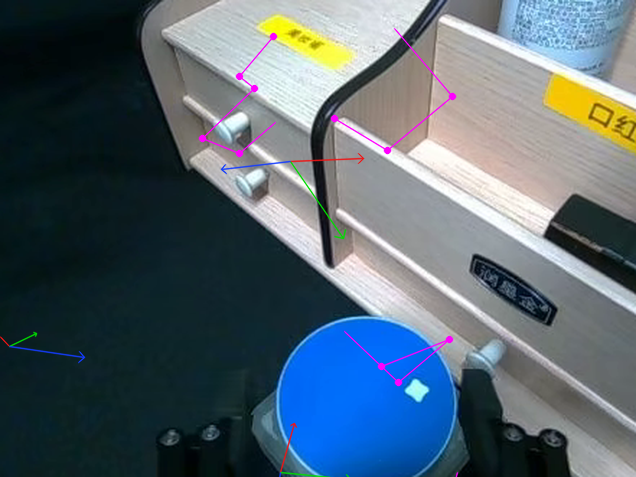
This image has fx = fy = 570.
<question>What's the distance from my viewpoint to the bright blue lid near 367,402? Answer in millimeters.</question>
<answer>Roughly 171 mm.</answer>
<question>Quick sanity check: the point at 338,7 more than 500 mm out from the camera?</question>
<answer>No.</answer>
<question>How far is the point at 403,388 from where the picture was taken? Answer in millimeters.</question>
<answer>Estimated at 172 mm.</answer>
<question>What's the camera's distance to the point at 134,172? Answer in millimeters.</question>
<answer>I'd say 319 mm.</answer>
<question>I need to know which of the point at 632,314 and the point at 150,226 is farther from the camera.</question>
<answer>It's the point at 150,226.</answer>
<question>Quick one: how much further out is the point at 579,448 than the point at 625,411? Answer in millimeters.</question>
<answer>34 mm more distance.</answer>
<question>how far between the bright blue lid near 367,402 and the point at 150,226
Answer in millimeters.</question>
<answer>About 167 mm, straight-line.</answer>
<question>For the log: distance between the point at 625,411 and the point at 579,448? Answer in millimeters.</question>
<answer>It comes to 41 mm.</answer>
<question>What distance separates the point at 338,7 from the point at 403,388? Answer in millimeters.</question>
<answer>Best guess: 173 mm.</answer>
